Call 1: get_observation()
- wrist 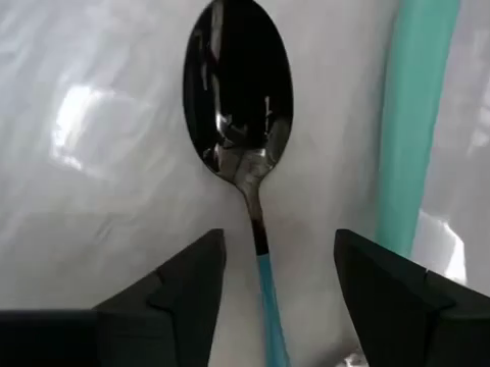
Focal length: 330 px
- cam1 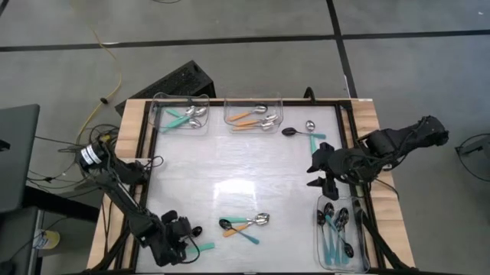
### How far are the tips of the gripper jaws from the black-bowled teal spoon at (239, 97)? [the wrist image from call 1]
Roughly 4.9cm.

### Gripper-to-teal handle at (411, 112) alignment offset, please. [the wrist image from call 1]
Roughly 4.6cm right and 4.1cm up.

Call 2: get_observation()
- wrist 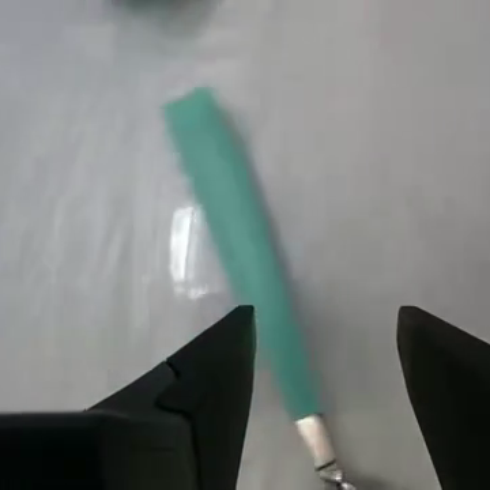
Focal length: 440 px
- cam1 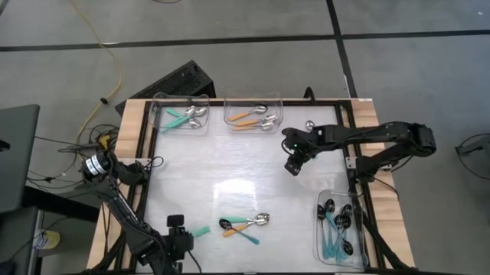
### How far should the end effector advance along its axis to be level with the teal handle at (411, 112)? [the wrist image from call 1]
Around 1.7cm to go.

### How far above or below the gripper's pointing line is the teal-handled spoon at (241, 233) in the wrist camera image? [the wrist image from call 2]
About 0.5cm up.

